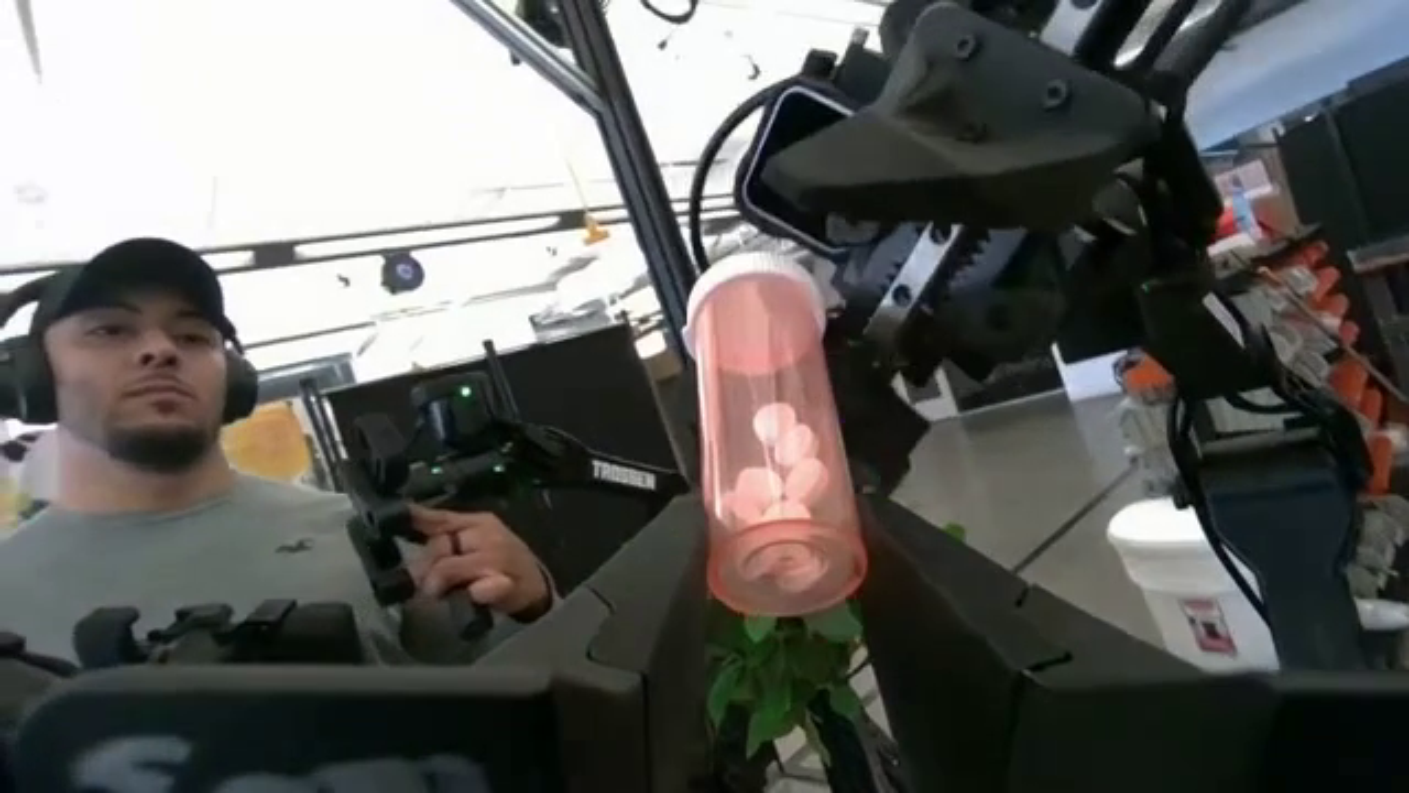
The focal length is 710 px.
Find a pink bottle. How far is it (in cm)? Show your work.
Location: (769, 461)
Edges: (700, 441), (840, 429)
Size in pixels = √((840 - 700)² + (441 - 429)²) = 141 px
True size ≈ 2.2 cm
Depth = focal length × true size / size in pixels = 710 × 2.2 / 141 = 11.1 cm
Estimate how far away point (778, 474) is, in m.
0.101
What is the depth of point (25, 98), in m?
2.315
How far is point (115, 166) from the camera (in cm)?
244.2
